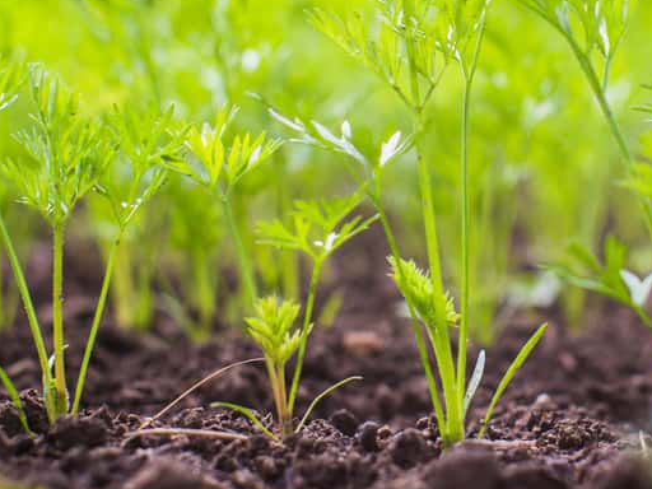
Question: In this picture, how far from the camera is the young carrot plant at (591, 37)? (in m) Just the number.
Answer: 0.384

Question: Depth to the plant stalk at (57, 324), please. (in m) Just the number.
Answer: 0.409

Question: Find the depth of pixel (434, 47). (in m) Just the number.
Answer: 0.402

Question: How far is the green stem at (464, 242) from me, looking through this camera? (in m) Just the number.
Answer: 0.399

Question: Tell me the distance from the viewpoint to pixel (415, 7). (in m) Just the number.
Answer: 0.398

Question: What is the depth value of pixel (264, 450)? (in m) Just the number.
Answer: 0.413

Question: depth from camera for pixel (409, 12)
(in m) Just the number.
Answer: 0.395

